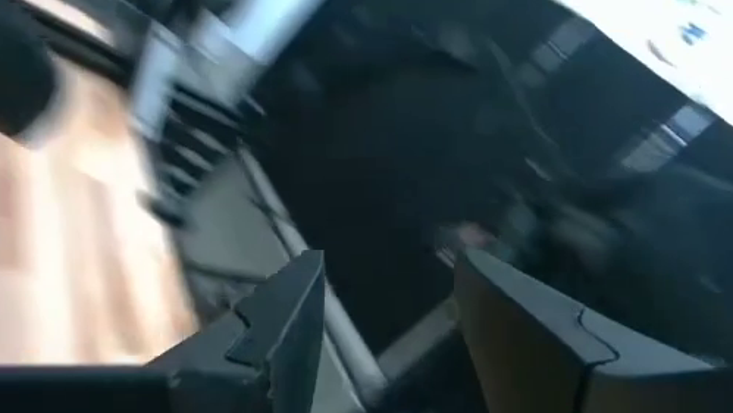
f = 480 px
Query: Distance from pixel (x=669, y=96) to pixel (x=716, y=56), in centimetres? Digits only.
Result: 72
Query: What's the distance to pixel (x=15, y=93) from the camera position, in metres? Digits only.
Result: 0.13
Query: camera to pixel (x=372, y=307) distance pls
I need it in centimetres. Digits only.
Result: 216
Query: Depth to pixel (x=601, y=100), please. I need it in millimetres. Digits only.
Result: 1746
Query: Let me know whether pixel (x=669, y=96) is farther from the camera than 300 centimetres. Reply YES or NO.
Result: NO.
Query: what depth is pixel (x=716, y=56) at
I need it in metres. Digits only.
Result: 2.08
